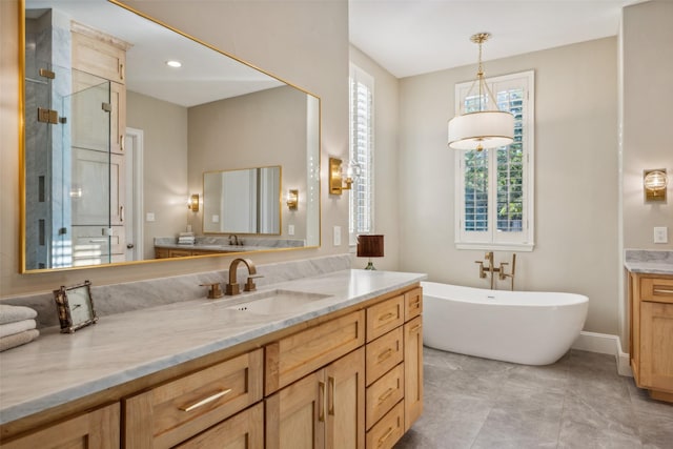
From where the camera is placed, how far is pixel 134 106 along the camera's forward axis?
1494 mm

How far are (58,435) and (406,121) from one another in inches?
183

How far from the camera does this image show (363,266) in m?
4.02

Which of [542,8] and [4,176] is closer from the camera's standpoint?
[4,176]

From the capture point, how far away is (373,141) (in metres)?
4.30

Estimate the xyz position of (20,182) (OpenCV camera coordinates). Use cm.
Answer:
(-93, -12, 117)

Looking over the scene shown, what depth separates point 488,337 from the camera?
11.7 feet

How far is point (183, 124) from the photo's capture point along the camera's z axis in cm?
172

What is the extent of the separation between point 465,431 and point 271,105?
222 cm

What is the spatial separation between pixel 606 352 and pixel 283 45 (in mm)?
3945

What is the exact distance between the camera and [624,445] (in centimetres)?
223

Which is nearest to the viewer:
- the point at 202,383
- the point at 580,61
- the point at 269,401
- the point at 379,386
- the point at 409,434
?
the point at 202,383

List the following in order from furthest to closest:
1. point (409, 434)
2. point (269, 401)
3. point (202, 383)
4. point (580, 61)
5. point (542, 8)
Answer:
point (580, 61) > point (542, 8) > point (409, 434) > point (269, 401) > point (202, 383)

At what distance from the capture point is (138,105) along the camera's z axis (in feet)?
4.96

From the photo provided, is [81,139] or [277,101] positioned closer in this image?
[81,139]

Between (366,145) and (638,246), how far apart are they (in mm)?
2548

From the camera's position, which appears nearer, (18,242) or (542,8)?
(18,242)

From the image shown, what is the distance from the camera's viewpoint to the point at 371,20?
343 centimetres

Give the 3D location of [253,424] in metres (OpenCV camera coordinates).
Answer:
(-0.24, 0.59, 1.17)

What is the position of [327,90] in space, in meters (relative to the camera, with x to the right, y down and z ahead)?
(-0.06, -0.89, 2.64)

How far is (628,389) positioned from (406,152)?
10.3ft

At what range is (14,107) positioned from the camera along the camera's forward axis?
1154mm

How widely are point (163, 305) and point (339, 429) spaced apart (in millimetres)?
858
